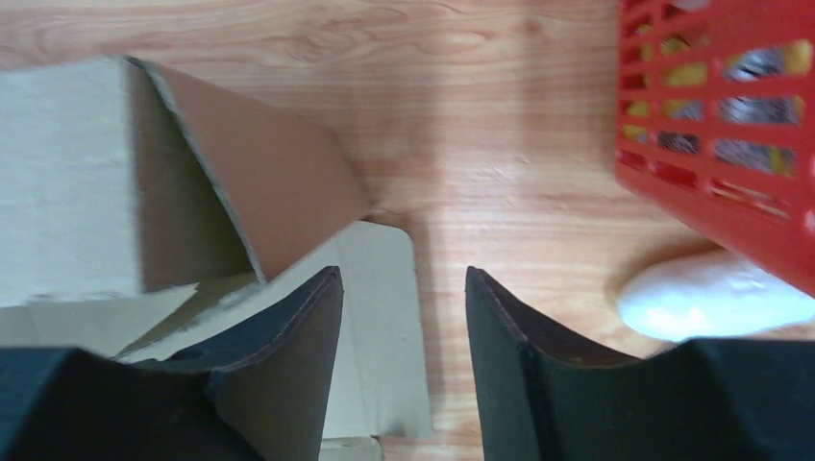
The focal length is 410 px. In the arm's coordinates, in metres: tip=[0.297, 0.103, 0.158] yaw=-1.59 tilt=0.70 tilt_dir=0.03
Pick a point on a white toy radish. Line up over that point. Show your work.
White toy radish: at (703, 295)
Going straight down, the gripper lands at: (405, 216)
Gap right in the picture ≈ 0.183 m
Gap up in the picture ≈ -0.041 m
Picture right, in the arm's axes = (cos(yaw), sin(yaw)) = (cos(-1.59), sin(-1.59)) = (-0.019, -1.000)
Picture up, in the arm's axes = (-sin(yaw), cos(yaw)) = (1.000, -0.019)
Move = gap right × picture right + gap up × picture up = 0.183 × (-0.019, -1.000) + (-0.041) × (1.000, -0.019) = (-0.044, -0.182) m
Target = tip + move = (0.297, 0.103) + (-0.044, -0.182) = (0.253, -0.079) m
Distance to move = √((-0.044)² + (-0.182)²) = 0.187 m
Lined up before the move (within 0.02 m)? 0.187 ≥ 0.02, so no
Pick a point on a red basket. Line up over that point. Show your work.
Red basket: at (748, 206)
Going straight down, the gripper lands at: (405, 216)
Gap right in the picture ≈ 0.128 m
Gap up in the picture ≈ 0.025 m
Picture right, in the arm's axes = (cos(yaw), sin(yaw)) = (cos(-1.59), sin(-1.59)) = (-0.019, -1.000)
Picture up, in the arm's axes = (-sin(yaw), cos(yaw)) = (1.000, -0.019)
Move = gap right × picture right + gap up × picture up = 0.128 × (-0.019, -1.000) + 0.025 × (1.000, -0.019) = (0.023, -0.128) m
Target = tip + move = (0.297, 0.103) + (0.023, -0.128) = (0.320, -0.025) m
Distance to move = √(0.023² + (-0.128)²) = 0.130 m
Lined up before the move (within 0.02 m)? 0.130 ≥ 0.02, so no
